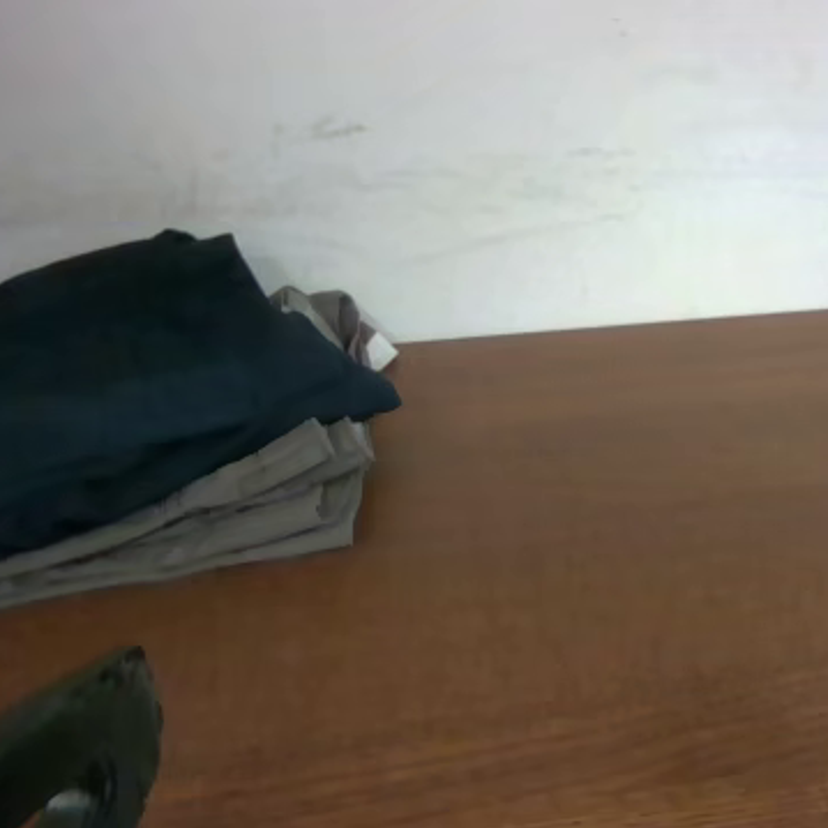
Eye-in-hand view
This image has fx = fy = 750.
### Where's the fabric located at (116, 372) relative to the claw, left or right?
left

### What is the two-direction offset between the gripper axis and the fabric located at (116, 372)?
246 mm left / 101 mm down.

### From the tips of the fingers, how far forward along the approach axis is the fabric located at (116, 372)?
341 mm forward.

